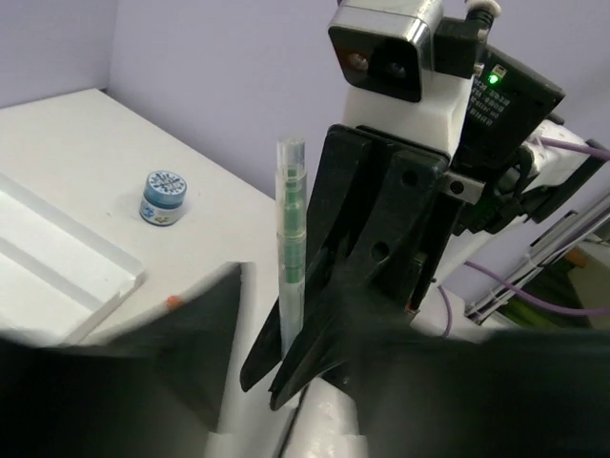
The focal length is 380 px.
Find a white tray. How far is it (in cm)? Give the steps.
Pixel: (67, 277)
Edges: (7, 328), (75, 221)
Apparent size = √((75 - 7)² + (328 - 221)²) = 127 px
Physical size ≈ 16.8 cm
Depth = focal length × physical size / apparent size = 380 × 16.8 / 127 = 50.3 cm
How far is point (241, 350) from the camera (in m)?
0.53
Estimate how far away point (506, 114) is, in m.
0.21
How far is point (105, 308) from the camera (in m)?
0.46
